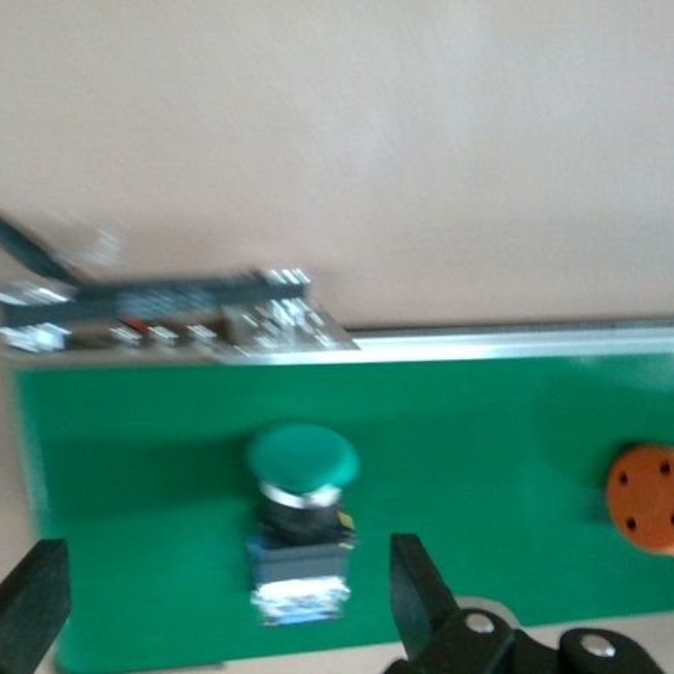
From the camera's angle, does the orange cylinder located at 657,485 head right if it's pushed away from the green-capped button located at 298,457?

Yes.

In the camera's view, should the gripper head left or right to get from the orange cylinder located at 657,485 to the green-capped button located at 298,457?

Left.

